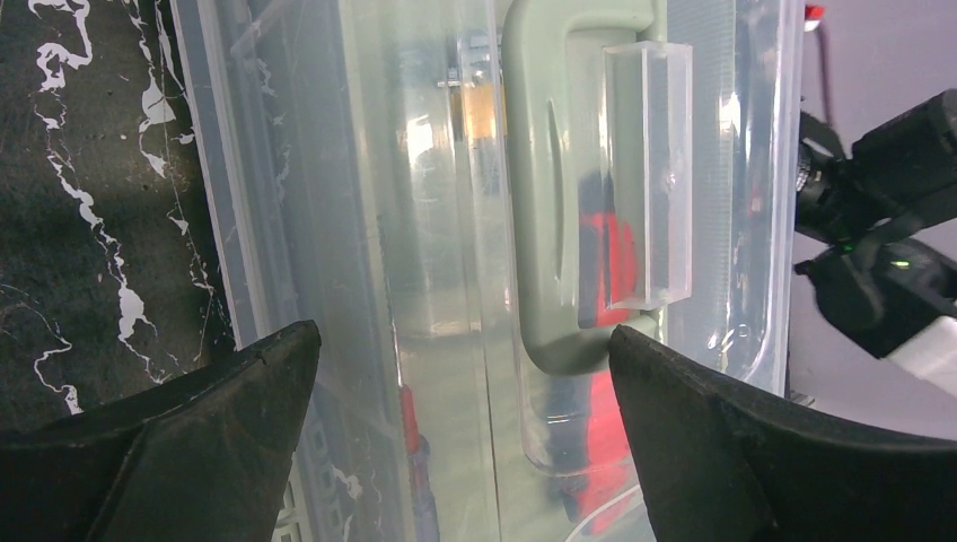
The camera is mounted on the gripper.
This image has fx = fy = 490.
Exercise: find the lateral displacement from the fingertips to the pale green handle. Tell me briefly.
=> Should be 1.2 in to the right.
